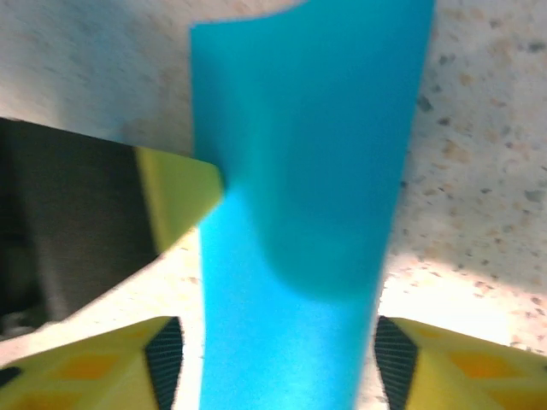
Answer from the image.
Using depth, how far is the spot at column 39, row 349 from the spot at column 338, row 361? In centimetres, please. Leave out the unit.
24.6
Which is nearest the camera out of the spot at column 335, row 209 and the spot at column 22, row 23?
spot at column 335, row 209
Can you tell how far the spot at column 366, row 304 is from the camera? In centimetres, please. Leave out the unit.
12.6
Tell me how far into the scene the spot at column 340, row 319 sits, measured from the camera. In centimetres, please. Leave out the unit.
13.2
